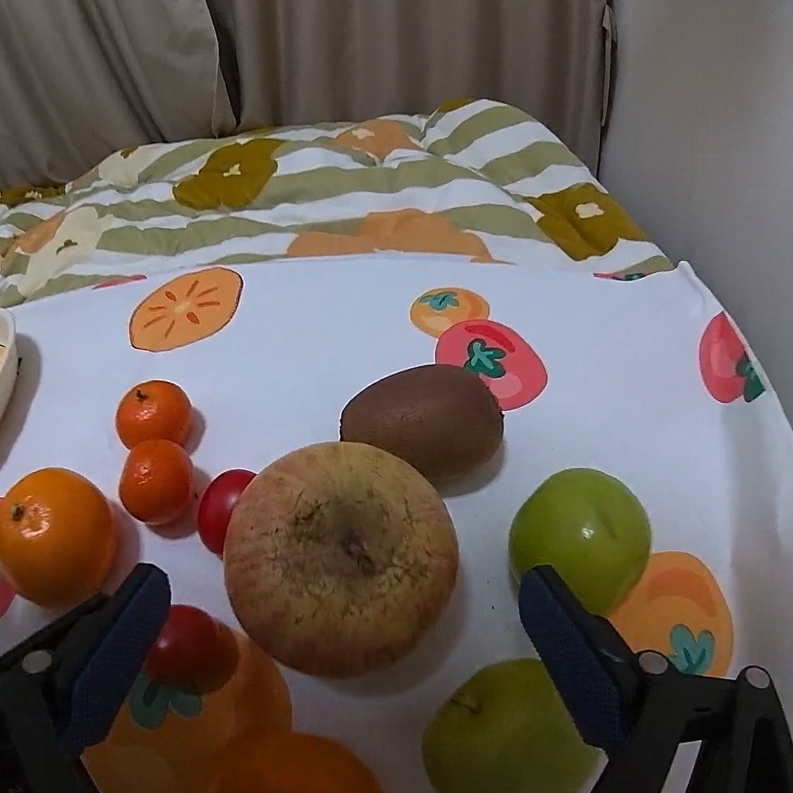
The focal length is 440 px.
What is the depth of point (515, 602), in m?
0.15
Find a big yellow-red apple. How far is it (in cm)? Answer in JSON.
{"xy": [340, 557], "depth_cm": 10.8}
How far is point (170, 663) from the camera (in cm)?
13.1
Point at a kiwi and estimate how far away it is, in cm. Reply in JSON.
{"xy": [423, 419], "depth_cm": 16.0}
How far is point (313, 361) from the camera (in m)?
0.23
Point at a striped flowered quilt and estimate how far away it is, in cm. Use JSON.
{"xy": [340, 191], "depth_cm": 63.6}
